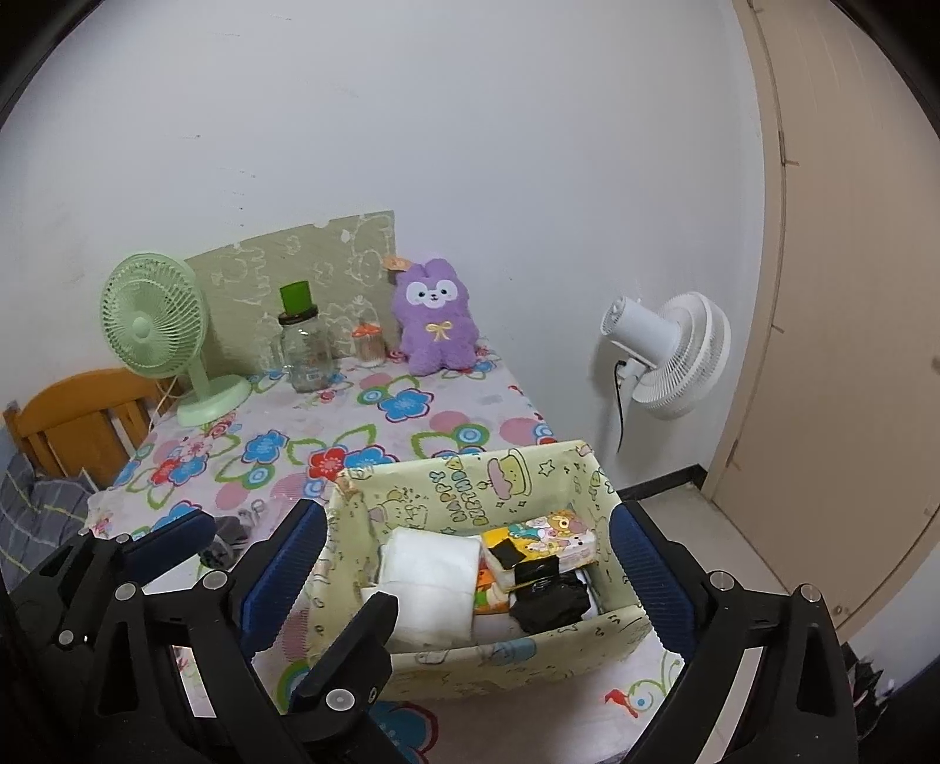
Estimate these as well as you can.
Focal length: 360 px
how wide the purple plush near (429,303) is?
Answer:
12.0 cm.
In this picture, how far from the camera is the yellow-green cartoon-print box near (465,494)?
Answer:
27.8 cm.
